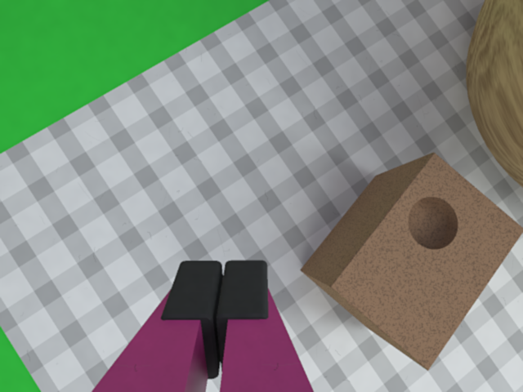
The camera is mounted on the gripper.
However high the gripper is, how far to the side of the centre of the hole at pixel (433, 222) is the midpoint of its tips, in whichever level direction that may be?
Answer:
about 96 millimeters
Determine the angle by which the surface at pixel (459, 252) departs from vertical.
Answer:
about 90°
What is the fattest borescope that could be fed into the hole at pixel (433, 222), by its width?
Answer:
about 24 millimeters
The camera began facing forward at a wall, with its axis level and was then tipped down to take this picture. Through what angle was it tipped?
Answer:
about 82°
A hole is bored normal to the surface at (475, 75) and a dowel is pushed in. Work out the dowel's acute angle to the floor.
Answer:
about 24°
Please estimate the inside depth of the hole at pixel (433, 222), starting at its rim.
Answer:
about 8 millimeters
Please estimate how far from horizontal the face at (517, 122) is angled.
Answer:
about 75°
